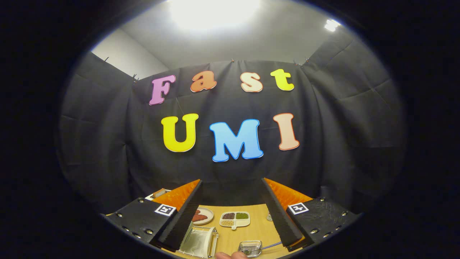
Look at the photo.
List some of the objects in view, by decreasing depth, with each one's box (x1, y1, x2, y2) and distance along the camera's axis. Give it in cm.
orange letter a: [190, 71, 217, 92]; 83.1 cm
yellow letter: [270, 69, 294, 91]; 82.8 cm
pink letter: [149, 75, 176, 105]; 82.4 cm
yellow letter: [161, 113, 198, 152]; 78.5 cm
blue letter M: [210, 119, 263, 162]; 76.2 cm
pink letter: [273, 113, 300, 150]; 74.4 cm
white round plate: [193, 207, 214, 225]; 52.5 cm

